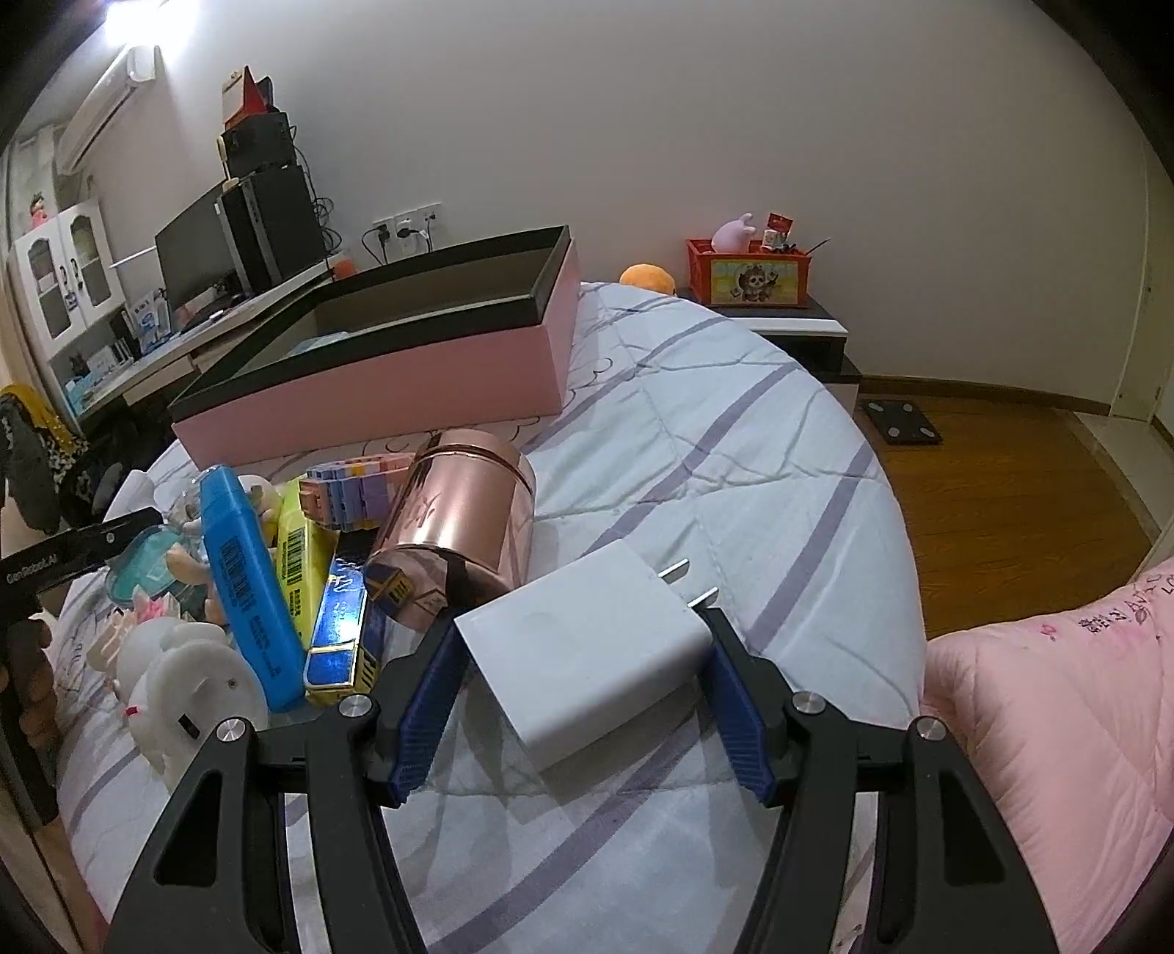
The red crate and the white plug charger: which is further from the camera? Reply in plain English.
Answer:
It would be the red crate.
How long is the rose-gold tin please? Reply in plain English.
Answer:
Around 2.5 inches, longest side.
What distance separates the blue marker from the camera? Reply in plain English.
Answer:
4.8 inches, roughly.
